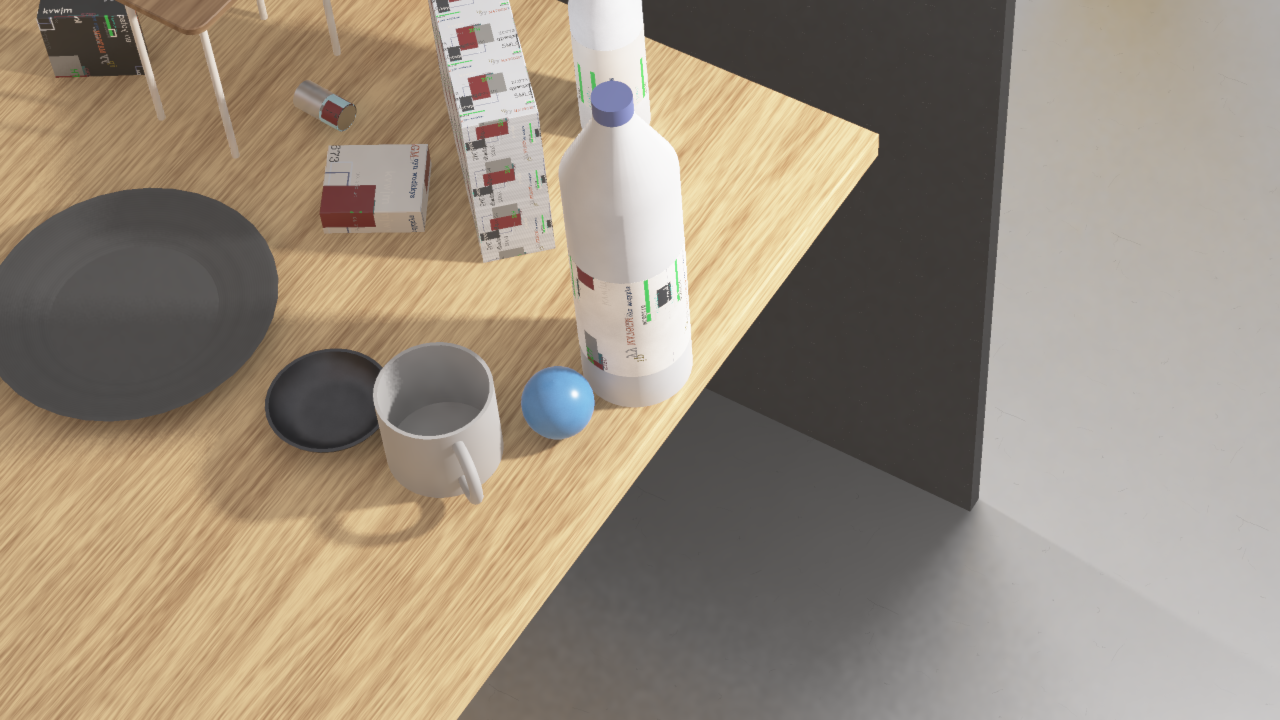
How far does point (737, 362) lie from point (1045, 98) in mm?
614

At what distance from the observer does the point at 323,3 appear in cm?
233.2

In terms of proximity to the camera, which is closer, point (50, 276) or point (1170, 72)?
point (50, 276)

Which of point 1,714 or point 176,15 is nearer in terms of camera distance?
point 1,714

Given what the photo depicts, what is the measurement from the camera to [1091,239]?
3291mm

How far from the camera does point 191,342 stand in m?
2.192

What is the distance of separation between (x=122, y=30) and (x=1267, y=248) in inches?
60.05

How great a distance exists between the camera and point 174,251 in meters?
2.252

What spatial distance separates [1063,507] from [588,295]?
1163 mm

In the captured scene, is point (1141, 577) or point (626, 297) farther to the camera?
point (1141, 577)

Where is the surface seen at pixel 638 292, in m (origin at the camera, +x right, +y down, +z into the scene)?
(-0.001, -0.050, 2.019)

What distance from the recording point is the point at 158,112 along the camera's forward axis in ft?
7.674

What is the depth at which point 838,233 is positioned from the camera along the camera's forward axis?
9.236 feet

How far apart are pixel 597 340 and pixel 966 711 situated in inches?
39.15

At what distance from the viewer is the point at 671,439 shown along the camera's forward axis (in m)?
3.147

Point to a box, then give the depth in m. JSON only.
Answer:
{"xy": [494, 125], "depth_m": 2.104}

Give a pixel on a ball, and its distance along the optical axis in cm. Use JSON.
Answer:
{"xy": [557, 402], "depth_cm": 207.6}

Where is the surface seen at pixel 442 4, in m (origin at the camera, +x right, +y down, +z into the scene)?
(-0.158, -0.285, 2.179)

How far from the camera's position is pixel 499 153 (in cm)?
213.0
